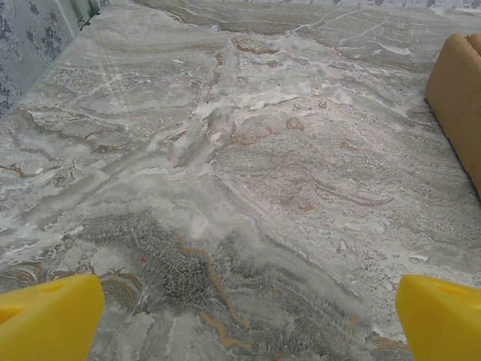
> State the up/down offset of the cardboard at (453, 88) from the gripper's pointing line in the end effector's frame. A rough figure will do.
Go 0.04 meters up.
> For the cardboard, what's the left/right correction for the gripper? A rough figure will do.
It comes to 0.14 meters right.
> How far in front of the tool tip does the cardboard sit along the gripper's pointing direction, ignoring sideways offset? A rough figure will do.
0.14 meters forward.
